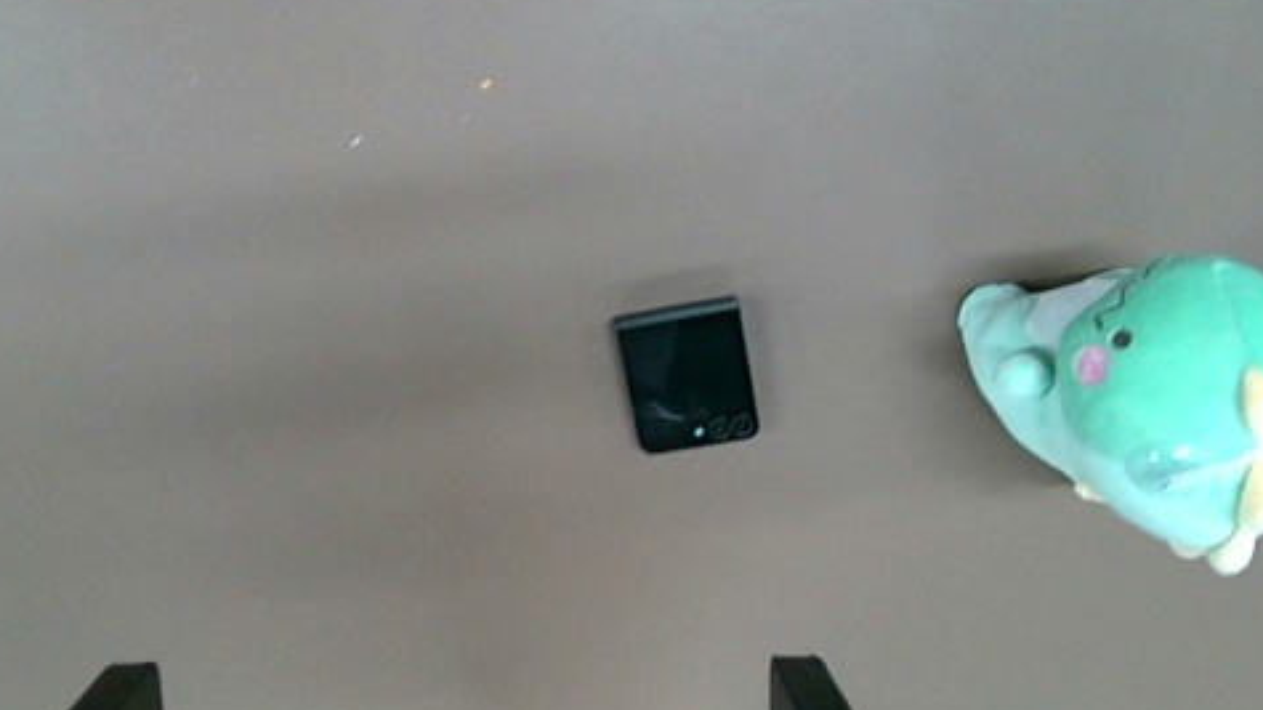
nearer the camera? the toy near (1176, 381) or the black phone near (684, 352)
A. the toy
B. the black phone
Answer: A
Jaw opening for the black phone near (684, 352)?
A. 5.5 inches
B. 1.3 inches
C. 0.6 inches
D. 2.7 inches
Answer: D
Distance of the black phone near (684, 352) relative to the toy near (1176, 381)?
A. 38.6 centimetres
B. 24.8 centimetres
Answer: B
